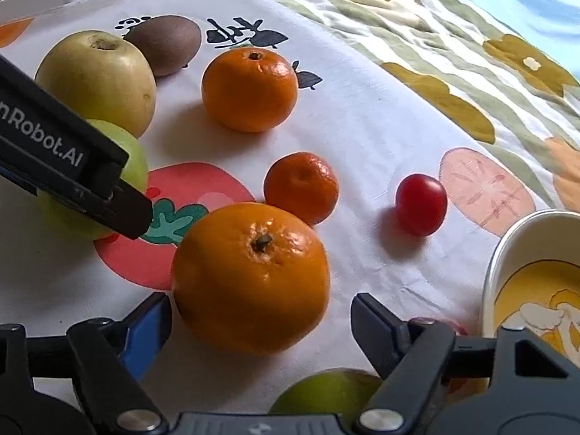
Width across the large orange @ (251,271), please. (Unit: centimetres) Number only. -> 5.6
How far off is the large orange @ (251,271) from the green fruit @ (343,390)? (Unit: centimetres) Number only. -> 5.0
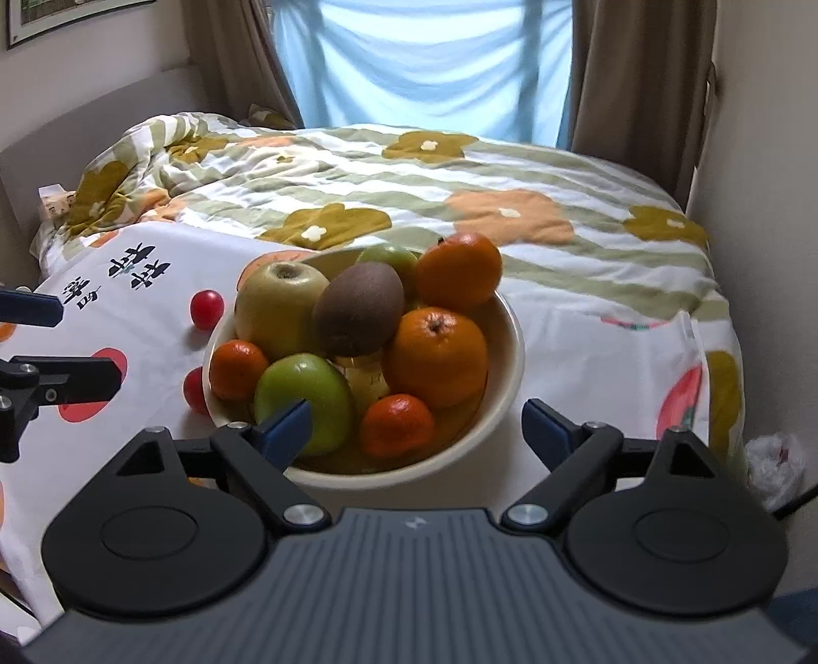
Width across the kiwi, please. (Unit: centimetres) Number only. -> 5.1
How far off is the bowl @ (495,316) from the white cloth @ (589,367)? (Unit: centimetres) Number only. -> 8.1
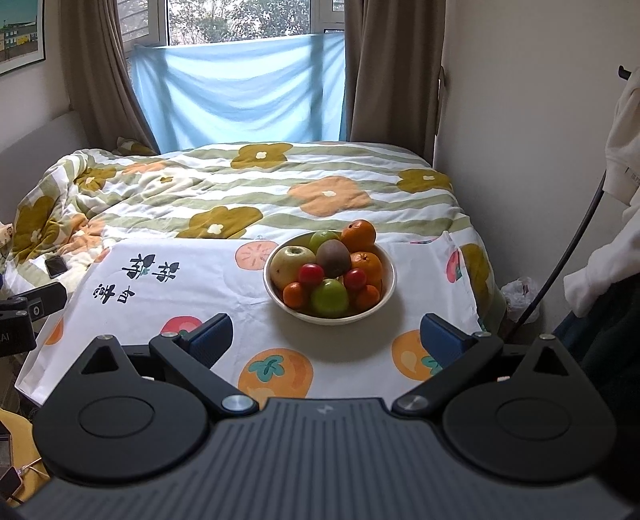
Width across the green apple @ (330,299), please. (Unit: centimetres) Number only. -> 5.0
How far off is the kiwi @ (332,257) from the white bowl @ (390,277)? (Unit: centimetres) Number only. -> 9.9
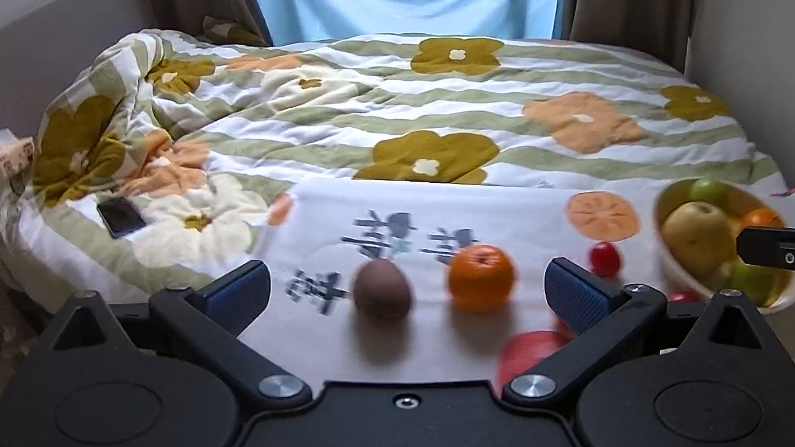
Width across the orange @ (482,274), please. (Unit: centimetres) Number only. -> 5.4
